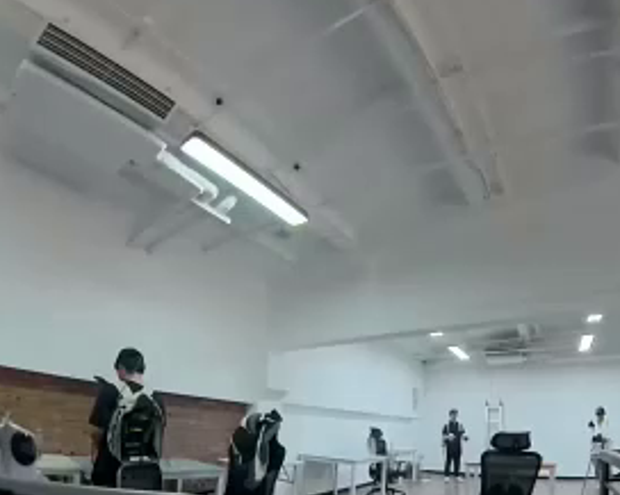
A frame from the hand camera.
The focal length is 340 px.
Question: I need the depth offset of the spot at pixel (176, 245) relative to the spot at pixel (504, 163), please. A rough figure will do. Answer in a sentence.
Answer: The front-to-back separation from the spot at pixel (504, 163) back to the spot at pixel (176, 245) is 0.7m.

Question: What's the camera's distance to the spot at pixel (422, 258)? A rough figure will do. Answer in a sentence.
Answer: The image puts the spot at pixel (422, 258) at a depth of 3.2m.

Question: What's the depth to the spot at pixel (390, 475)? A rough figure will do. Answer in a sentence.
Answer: The z-distance from the camera to the spot at pixel (390, 475) is 4.1m.

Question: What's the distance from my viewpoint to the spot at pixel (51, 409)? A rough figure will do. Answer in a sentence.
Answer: Seen from the camera, the spot at pixel (51, 409) lies at a depth of 2.2m.

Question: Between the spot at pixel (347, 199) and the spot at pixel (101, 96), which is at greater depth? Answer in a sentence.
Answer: Seen from the camera, of the spot at pixel (347, 199) and the spot at pixel (101, 96) the further one is the spot at pixel (347, 199).

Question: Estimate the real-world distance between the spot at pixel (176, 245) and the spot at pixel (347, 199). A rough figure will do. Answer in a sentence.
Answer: Going straight from the spot at pixel (176, 245) to the spot at pixel (347, 199) covers 1.8m.

